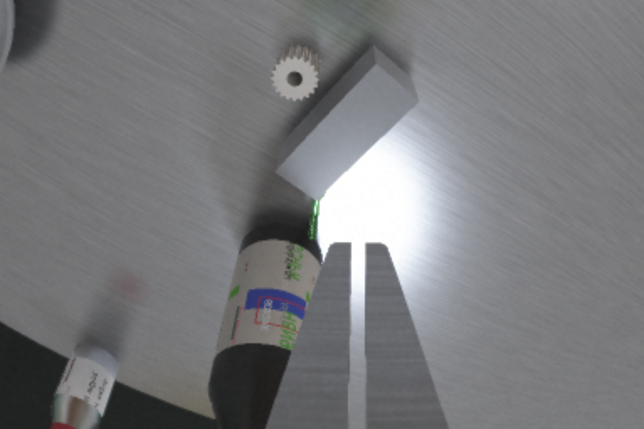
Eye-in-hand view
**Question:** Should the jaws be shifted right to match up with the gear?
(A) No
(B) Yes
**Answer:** A

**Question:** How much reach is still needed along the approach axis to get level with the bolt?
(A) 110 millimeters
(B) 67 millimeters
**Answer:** A

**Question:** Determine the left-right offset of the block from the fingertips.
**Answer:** left by 6 millimeters

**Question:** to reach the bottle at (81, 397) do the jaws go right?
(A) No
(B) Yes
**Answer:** A

